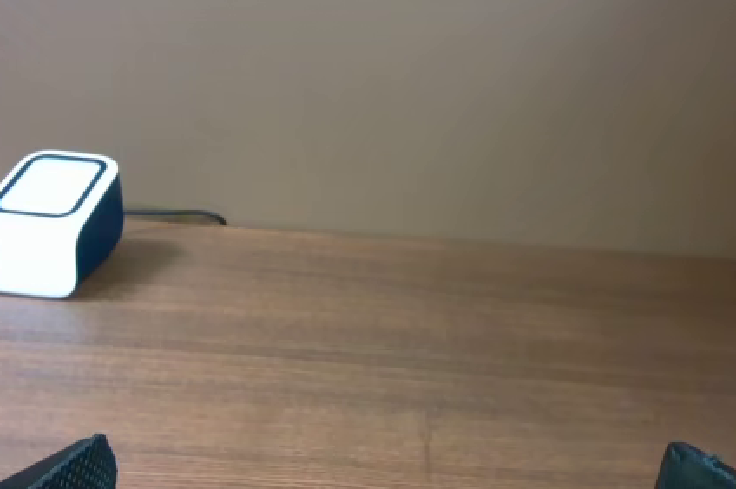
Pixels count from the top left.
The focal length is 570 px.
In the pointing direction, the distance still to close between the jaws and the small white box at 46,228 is 13.4 in.
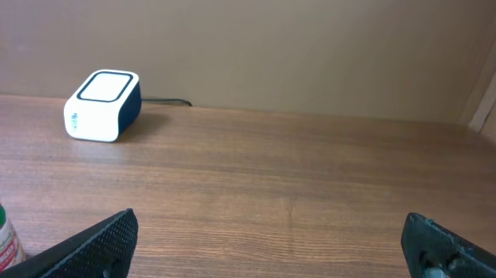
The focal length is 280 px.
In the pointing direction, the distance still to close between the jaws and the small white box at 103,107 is 13.4 in.
